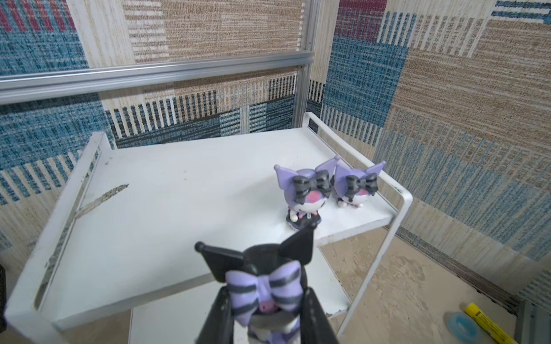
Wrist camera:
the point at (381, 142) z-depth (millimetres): 649
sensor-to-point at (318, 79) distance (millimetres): 733
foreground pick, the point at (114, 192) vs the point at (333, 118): point at (114, 192)
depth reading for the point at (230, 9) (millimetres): 512
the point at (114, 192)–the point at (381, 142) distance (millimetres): 637
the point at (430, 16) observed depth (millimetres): 473
